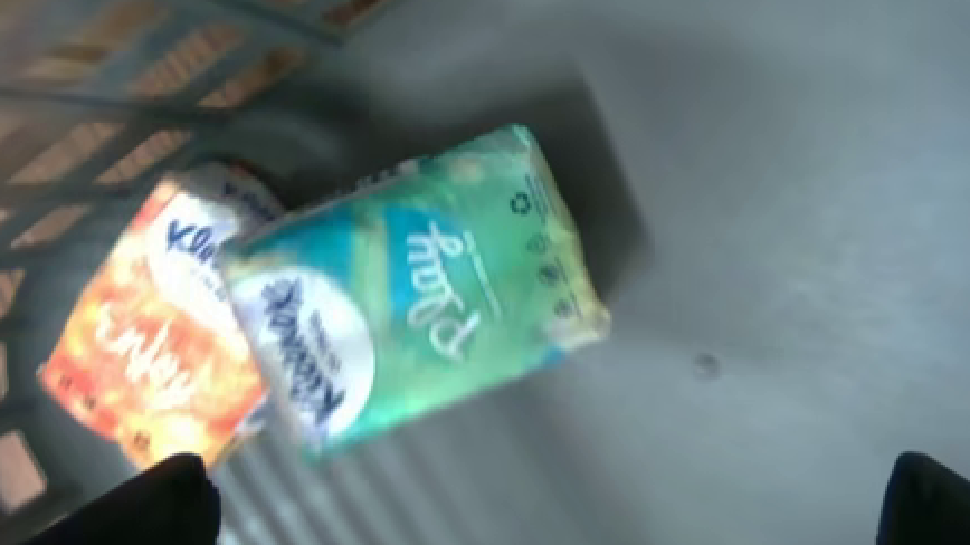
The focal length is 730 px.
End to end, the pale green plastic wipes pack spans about 7 cm.
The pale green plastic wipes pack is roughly 5 cm across.
